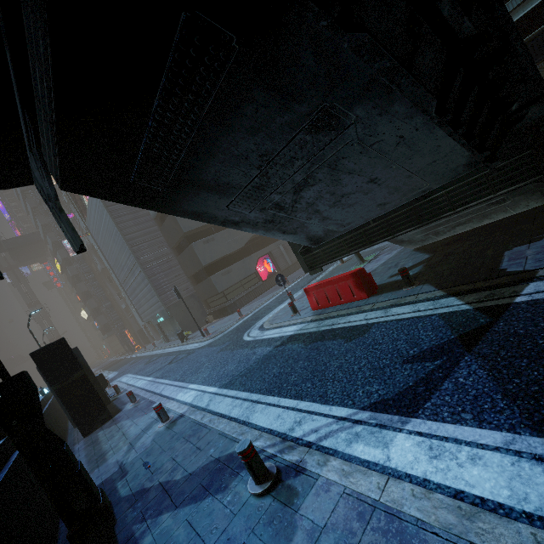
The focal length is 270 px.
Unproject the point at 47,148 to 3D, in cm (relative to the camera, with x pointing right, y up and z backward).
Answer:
(-334, 184, -404)

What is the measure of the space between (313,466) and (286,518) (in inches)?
25.4

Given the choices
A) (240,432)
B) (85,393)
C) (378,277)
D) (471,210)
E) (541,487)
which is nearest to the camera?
(541,487)

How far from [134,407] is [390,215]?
11696mm

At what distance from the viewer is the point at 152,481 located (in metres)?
5.24

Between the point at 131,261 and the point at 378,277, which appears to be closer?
the point at 378,277

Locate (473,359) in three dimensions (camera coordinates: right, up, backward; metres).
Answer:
(2.85, -1.25, -3.85)

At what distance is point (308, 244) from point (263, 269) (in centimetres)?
1750

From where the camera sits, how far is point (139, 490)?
5.17m

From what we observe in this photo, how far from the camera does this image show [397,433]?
3365mm

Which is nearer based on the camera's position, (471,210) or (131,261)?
(471,210)

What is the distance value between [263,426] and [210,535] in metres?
1.84

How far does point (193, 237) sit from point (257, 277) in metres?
6.60

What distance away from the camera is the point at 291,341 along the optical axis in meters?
8.56

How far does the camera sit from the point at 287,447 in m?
4.12

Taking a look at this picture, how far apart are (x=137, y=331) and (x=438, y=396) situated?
149ft

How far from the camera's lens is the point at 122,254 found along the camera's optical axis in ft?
81.4

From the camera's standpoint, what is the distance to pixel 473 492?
2.42 metres

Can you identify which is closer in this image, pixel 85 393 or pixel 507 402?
pixel 507 402

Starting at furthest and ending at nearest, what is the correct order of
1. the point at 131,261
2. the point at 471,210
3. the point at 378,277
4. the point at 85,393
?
the point at 131,261 > the point at 85,393 > the point at 378,277 > the point at 471,210

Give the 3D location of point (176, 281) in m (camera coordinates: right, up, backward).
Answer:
(-8.46, -0.87, -24.08)

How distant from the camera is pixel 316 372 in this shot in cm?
586

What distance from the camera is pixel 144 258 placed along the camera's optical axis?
75.6 ft
